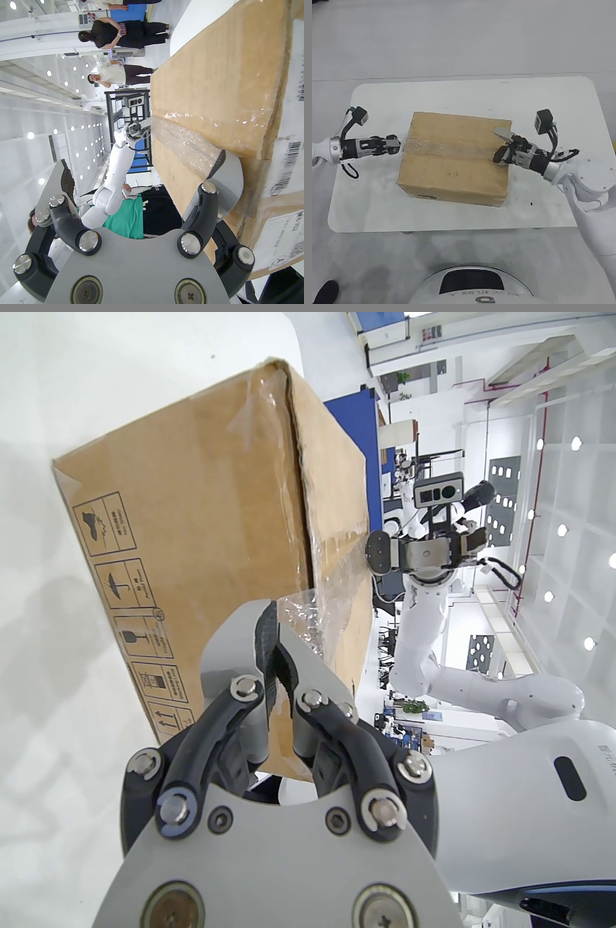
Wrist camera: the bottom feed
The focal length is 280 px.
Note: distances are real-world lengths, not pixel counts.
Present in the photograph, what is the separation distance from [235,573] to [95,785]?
7.33 inches

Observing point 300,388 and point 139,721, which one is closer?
point 300,388

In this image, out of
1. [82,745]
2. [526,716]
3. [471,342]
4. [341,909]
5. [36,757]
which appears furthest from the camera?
[471,342]

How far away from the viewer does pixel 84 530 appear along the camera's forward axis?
0.166 metres

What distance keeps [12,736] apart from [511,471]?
832.8 cm

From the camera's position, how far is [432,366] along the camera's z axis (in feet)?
19.120

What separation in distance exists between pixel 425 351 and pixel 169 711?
23.232 feet

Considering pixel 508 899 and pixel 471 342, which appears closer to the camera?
pixel 508 899

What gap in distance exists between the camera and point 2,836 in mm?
120

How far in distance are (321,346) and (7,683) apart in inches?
174.29

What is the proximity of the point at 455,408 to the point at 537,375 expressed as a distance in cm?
154.6

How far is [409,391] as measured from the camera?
20.150 ft

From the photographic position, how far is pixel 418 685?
2.277 feet

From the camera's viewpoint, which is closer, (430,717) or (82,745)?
(82,745)

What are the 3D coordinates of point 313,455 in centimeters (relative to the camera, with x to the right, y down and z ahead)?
(0.3, -8.2, 14.0)

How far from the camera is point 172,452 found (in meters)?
0.131

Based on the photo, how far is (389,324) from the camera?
14.597 feet

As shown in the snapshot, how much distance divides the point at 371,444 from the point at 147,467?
109.0 cm

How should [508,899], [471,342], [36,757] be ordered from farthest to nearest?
[471,342], [508,899], [36,757]

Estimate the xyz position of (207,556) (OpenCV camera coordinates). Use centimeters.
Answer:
(-5.4, -3.5, 14.8)

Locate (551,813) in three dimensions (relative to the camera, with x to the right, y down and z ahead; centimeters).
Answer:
(33.2, 26.1, 37.2)

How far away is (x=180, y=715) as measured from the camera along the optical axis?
0.685ft

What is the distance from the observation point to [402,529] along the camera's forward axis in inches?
97.06
